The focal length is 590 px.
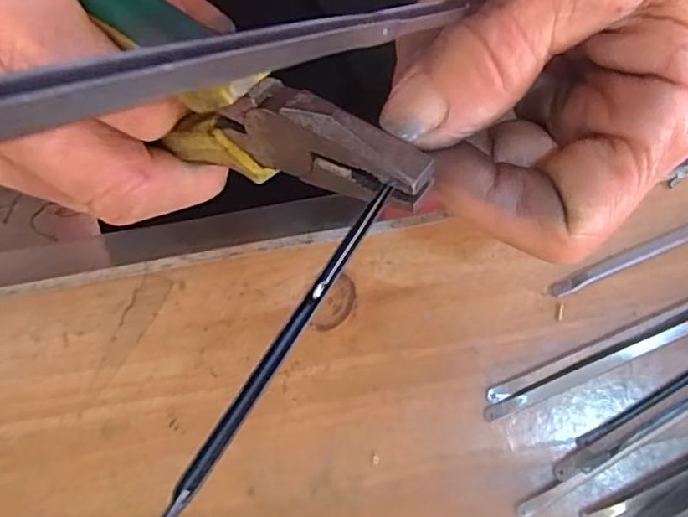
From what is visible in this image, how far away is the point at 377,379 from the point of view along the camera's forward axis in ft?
0.67

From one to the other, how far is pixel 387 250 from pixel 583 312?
73 mm

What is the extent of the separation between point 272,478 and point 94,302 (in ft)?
0.28

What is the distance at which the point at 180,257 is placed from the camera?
219mm

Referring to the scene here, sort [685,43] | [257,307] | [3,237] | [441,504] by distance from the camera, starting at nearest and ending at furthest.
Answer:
[685,43], [441,504], [257,307], [3,237]

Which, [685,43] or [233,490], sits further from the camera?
[233,490]

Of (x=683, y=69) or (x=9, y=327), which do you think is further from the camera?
(x=9, y=327)

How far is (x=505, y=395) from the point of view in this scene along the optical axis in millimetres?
192

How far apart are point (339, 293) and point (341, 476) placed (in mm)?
60

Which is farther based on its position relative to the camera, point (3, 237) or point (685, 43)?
point (3, 237)

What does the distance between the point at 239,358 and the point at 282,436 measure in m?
0.03

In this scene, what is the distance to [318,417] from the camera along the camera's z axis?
204 mm

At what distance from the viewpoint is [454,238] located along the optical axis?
20.6cm

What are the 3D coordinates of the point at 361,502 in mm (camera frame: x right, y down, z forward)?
(7, 79, 196)

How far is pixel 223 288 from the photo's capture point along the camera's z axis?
217mm

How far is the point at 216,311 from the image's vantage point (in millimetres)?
216

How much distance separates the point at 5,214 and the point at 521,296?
45.8 cm

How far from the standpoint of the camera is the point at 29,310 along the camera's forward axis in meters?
0.22

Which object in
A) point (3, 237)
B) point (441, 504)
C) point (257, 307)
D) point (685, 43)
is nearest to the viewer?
point (685, 43)

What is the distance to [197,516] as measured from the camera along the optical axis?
20.4 cm

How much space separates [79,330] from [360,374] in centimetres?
9.7

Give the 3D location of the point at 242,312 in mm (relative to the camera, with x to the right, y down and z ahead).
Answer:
(-33, 18, 214)

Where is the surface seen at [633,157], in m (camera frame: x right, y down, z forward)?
(0.064, -0.022, 0.119)
